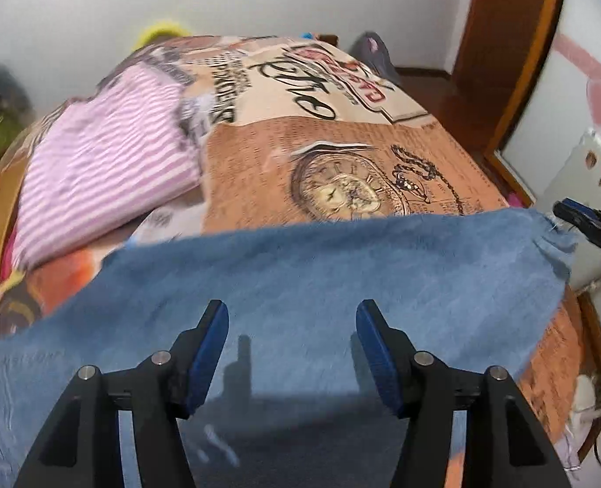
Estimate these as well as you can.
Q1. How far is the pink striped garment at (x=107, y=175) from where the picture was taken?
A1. 235 millimetres.

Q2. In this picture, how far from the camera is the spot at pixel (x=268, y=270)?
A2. 174 millimetres.

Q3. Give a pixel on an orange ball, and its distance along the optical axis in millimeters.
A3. No orange ball in view, so I can't say.

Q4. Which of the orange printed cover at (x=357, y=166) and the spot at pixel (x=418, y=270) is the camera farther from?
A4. The orange printed cover at (x=357, y=166).

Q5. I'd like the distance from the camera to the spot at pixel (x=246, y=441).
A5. 113 millimetres.

